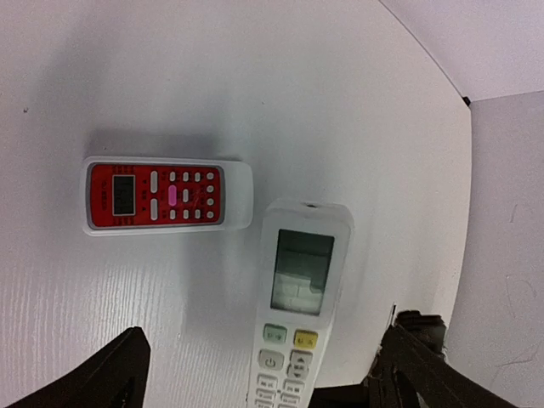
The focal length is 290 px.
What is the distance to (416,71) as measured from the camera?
0.43 metres

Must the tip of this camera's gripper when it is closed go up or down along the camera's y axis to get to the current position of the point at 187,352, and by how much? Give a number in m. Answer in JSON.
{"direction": "down", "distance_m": 0.077}

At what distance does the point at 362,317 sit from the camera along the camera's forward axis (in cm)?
33.8

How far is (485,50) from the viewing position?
436 millimetres

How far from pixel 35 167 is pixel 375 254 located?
368 millimetres

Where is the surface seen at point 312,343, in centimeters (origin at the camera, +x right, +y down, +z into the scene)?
(2.3, 6.8, 12.4)

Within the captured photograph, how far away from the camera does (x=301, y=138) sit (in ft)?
0.93

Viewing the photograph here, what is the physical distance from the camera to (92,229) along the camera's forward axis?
16.9 centimetres

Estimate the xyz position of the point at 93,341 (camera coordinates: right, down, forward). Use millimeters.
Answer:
(-131, 109, 176)

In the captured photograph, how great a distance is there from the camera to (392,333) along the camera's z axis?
0.09m

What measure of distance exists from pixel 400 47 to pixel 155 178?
0.45m

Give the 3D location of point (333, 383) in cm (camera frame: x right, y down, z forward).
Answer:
(8.9, 23.7, 31.3)

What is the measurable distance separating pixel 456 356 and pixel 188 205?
68.6 cm

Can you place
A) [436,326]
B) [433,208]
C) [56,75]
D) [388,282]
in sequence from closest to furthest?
[436,326] → [56,75] → [388,282] → [433,208]

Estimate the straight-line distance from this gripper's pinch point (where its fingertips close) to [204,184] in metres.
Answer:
0.14

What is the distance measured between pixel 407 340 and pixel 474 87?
2.543ft

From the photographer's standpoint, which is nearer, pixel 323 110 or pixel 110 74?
pixel 110 74

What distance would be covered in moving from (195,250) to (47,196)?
0.12 metres

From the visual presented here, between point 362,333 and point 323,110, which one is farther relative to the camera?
point 362,333

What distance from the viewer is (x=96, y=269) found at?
182mm

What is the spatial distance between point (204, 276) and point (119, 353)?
0.508ft

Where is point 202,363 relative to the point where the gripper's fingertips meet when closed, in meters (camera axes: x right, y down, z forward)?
(-0.054, 0.092, 0.131)

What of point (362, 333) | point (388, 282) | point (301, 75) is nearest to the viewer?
point (301, 75)

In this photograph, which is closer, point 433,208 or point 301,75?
point 301,75

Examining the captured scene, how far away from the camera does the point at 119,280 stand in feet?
0.63

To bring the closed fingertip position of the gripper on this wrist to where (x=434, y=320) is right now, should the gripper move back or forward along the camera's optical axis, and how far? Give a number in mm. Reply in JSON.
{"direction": "forward", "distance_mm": 27}

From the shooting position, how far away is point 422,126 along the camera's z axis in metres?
0.43
